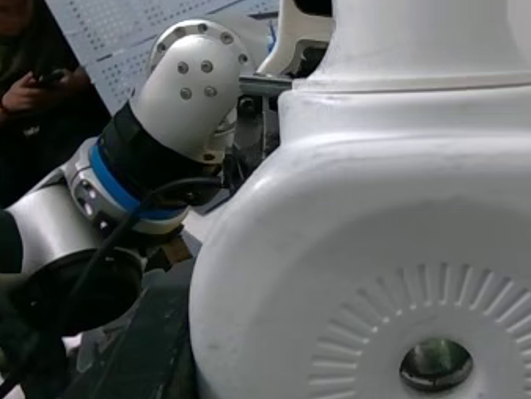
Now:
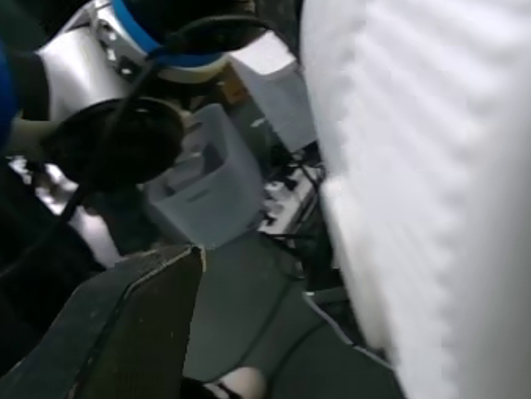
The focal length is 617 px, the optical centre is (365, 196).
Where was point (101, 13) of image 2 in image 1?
[82, 174]
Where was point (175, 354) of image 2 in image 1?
on the gripper
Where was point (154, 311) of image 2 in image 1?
on the gripper
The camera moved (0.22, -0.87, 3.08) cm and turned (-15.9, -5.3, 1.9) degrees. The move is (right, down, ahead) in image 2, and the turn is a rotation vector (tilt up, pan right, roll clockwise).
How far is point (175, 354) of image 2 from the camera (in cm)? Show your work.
Match in image 1: it moves with the camera, so can't triangulate
Depth by eye ≈ 9.3 cm
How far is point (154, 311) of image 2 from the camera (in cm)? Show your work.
Match in image 1: it moves with the camera, so can't triangulate
Depth by eye ≈ 8.5 cm
